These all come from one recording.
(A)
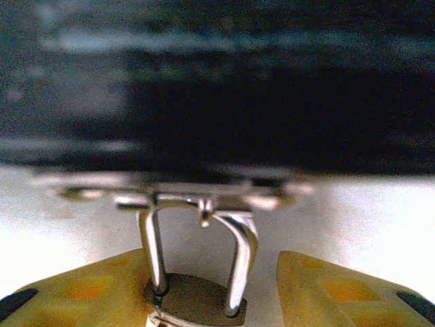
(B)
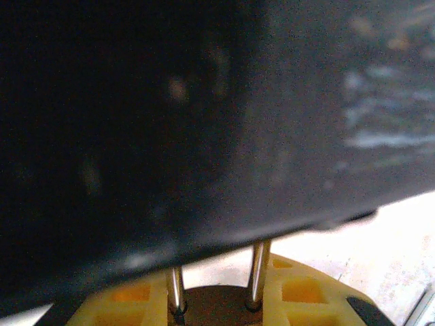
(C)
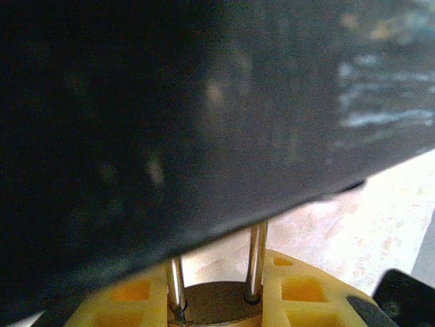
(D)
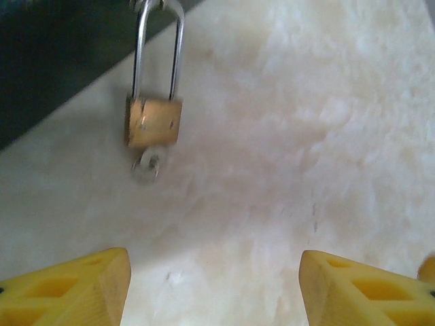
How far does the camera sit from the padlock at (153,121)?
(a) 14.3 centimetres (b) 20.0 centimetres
(a)
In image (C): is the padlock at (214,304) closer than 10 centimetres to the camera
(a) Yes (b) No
(a)
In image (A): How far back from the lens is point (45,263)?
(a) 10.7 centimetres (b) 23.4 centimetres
(a)
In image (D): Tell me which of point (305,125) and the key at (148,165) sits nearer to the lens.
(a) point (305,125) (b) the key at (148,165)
(b)
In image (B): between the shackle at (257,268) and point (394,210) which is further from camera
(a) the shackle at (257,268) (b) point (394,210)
(b)
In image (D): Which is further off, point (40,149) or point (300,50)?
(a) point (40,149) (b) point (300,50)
(b)
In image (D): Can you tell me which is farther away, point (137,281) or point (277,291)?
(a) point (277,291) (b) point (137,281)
(a)
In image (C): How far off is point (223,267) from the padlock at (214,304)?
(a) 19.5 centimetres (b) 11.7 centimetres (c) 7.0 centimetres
(c)
